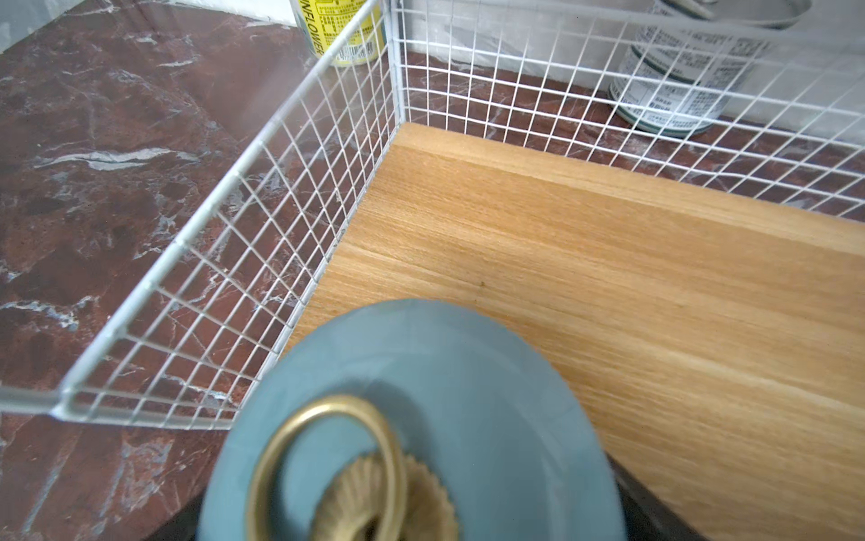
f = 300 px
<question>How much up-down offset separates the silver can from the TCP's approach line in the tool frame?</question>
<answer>11.2 cm up.</answer>
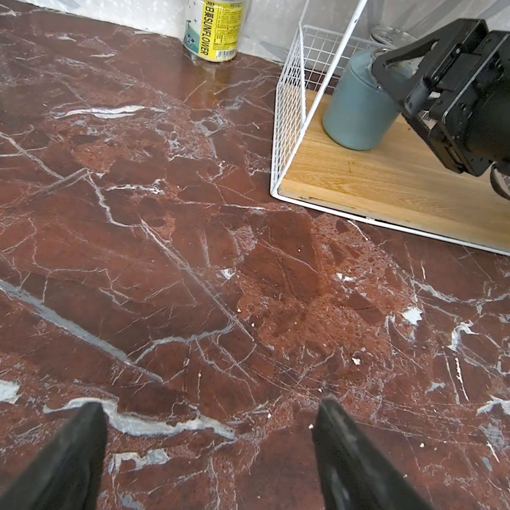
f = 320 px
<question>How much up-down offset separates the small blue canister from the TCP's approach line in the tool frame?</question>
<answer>4.1 cm up.</answer>
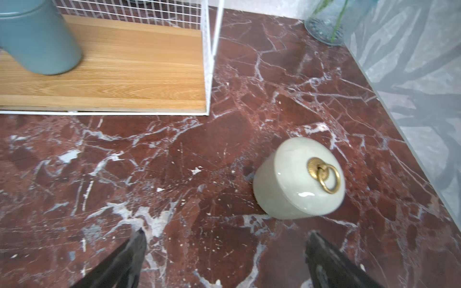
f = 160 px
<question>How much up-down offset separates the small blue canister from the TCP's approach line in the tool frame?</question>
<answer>10.8 cm up.</answer>
